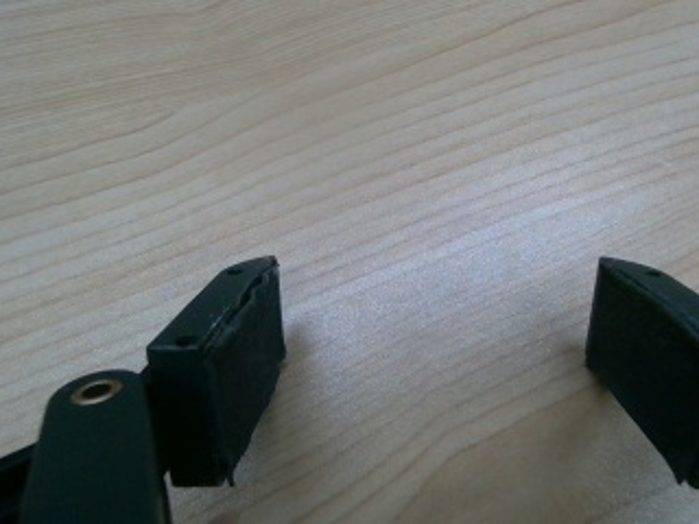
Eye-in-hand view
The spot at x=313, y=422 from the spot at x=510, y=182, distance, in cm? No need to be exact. 8 centimetres
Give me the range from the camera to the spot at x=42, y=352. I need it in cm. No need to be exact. 11 centimetres
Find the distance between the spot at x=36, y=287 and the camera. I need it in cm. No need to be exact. 12 centimetres
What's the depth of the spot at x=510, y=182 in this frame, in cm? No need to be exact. 13 centimetres
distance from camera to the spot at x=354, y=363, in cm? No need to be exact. 10 centimetres
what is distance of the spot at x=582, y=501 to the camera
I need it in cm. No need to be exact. 9 centimetres
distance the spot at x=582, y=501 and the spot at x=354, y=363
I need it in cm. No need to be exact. 5 centimetres
